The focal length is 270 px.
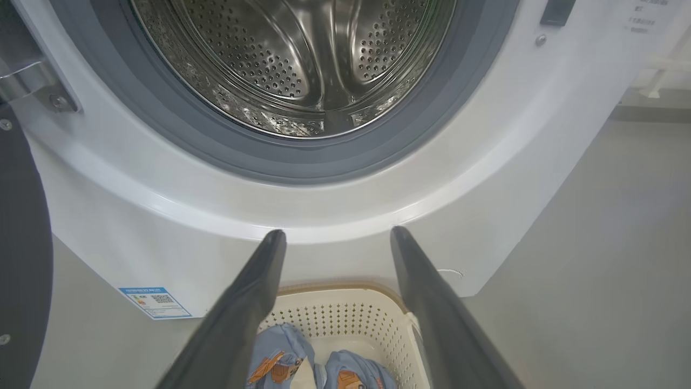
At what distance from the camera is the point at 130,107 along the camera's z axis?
21.9cm

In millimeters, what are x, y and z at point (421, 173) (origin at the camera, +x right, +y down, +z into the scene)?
(89, -17, 294)

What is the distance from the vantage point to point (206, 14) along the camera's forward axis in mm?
460

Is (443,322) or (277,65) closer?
(443,322)

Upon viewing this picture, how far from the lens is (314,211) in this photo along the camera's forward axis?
0.322m

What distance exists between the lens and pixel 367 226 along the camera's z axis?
1.087 ft

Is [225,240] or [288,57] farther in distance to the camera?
[288,57]

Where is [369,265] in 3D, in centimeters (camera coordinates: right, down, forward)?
(4.0, 11.0, 37.8)

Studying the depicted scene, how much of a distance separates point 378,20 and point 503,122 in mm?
345

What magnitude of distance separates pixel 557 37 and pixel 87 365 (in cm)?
73.4

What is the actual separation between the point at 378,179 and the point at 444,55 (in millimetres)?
136

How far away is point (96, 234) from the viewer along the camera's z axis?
0.945 ft

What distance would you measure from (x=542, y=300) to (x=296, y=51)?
67.5 cm

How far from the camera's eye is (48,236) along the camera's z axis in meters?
0.201

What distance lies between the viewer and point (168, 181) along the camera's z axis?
27.3 cm

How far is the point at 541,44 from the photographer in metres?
0.209

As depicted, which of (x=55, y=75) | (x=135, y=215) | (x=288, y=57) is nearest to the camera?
(x=55, y=75)
